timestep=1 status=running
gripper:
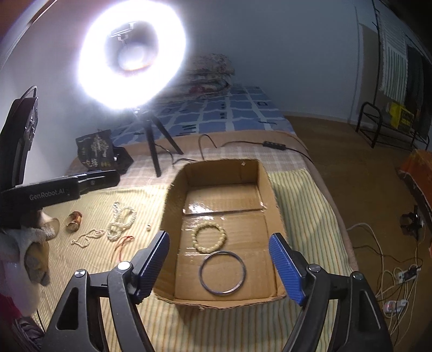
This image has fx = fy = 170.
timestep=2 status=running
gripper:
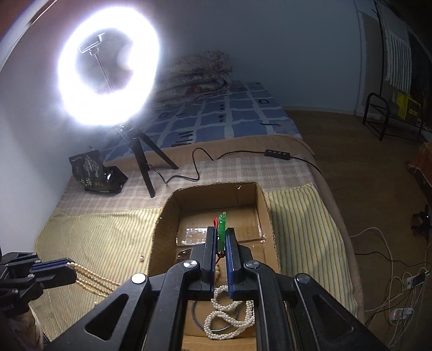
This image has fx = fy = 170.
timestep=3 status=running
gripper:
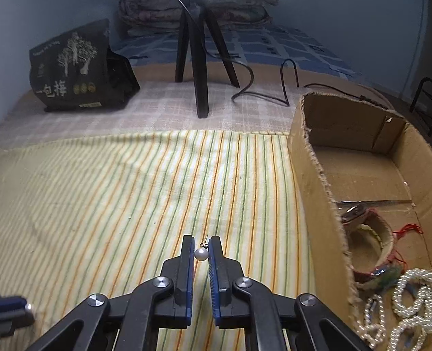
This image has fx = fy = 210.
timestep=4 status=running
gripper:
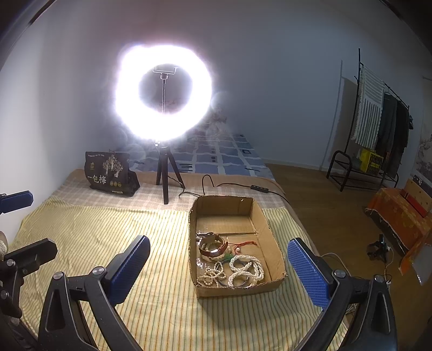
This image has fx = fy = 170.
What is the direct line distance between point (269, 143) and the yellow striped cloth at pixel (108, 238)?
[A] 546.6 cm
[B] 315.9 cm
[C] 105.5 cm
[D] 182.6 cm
[D]
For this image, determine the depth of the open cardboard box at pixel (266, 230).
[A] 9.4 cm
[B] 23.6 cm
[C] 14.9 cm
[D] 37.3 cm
[D]
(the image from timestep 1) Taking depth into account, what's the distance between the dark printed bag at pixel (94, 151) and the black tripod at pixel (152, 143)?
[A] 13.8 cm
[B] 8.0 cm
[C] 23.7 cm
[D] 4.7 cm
[C]
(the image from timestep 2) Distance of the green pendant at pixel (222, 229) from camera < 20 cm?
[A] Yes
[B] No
[A]
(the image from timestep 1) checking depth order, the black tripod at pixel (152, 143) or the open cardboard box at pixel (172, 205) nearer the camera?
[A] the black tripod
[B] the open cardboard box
[B]
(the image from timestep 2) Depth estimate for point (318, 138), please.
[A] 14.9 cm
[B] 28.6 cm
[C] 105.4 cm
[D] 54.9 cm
[C]
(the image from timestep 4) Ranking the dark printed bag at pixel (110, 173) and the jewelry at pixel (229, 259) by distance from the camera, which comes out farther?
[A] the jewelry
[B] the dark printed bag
[B]
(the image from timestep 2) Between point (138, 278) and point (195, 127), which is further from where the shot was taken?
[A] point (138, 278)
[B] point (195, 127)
[B]
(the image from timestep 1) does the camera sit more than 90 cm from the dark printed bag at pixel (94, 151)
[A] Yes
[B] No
[B]
